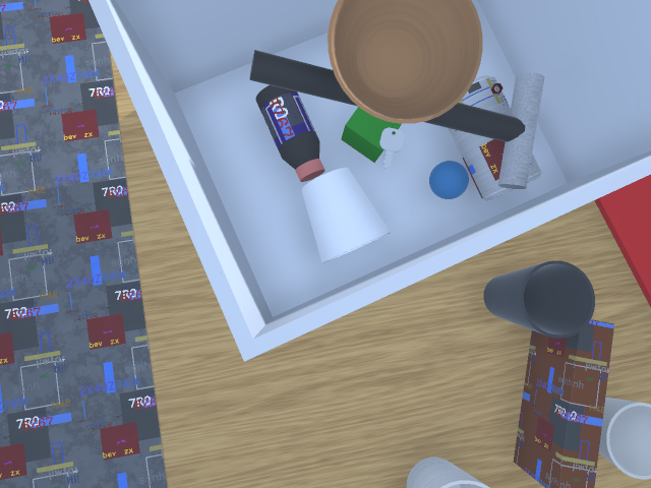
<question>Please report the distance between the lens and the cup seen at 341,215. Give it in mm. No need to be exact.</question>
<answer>445</answer>
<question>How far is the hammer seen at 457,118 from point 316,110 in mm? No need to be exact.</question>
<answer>173</answer>
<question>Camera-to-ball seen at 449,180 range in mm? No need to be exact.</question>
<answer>487</answer>
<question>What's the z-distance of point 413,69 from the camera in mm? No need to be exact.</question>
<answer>400</answer>
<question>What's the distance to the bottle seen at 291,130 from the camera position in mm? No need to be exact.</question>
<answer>478</answer>
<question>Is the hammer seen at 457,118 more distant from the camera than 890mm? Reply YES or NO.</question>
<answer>NO</answer>
